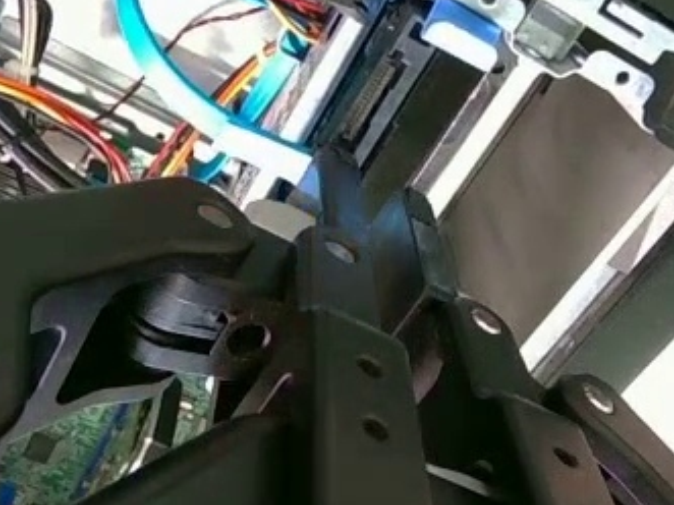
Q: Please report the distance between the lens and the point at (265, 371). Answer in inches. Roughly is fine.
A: Looks like 4 inches.
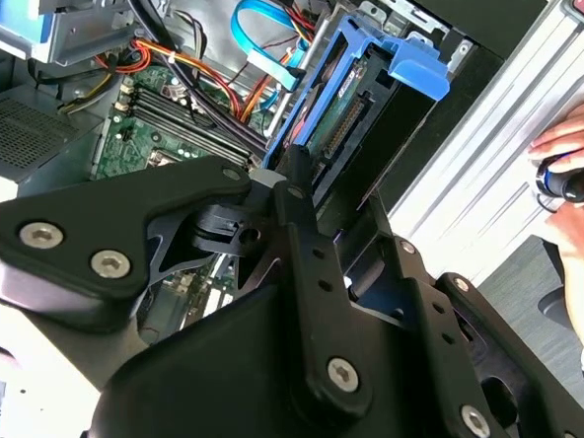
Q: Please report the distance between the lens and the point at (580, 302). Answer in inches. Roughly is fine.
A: Looks like 23 inches.
